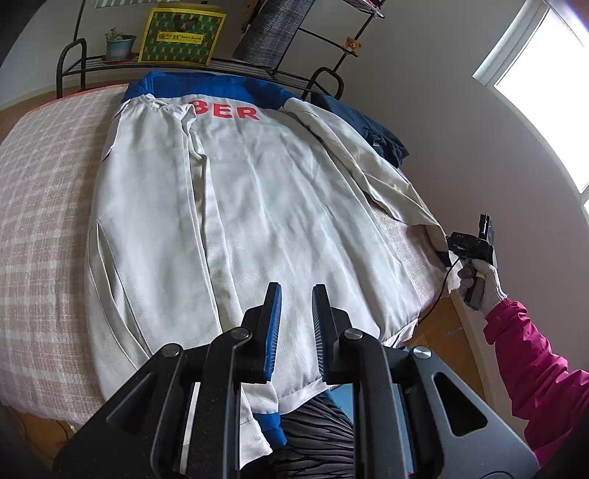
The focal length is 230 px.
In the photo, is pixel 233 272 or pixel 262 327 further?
pixel 233 272

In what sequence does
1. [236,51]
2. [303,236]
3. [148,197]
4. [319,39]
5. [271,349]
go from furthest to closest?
[319,39] > [236,51] > [303,236] > [148,197] > [271,349]

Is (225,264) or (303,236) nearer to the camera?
(225,264)

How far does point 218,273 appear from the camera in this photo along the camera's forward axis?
214 mm

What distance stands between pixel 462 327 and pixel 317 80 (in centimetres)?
180.0

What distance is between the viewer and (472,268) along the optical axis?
0.401 meters

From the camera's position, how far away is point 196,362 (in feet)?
0.213

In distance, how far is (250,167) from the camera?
34.6cm

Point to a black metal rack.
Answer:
(206, 68)

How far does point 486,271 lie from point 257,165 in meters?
0.521

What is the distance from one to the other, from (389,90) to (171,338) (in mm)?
1575

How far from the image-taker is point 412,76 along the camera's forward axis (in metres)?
0.986

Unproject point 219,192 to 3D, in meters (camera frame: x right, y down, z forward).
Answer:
(-0.098, -0.056, 0.285)

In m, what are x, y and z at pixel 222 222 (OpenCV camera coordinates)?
(-0.084, -0.015, 0.260)

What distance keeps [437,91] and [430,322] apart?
1223 millimetres

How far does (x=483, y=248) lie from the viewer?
14.90 inches

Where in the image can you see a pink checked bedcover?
(37, 206)

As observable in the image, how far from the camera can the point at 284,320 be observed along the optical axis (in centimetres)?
23.2

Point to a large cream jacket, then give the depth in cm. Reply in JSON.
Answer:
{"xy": [239, 206], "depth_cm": 28.9}

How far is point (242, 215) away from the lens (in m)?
0.282
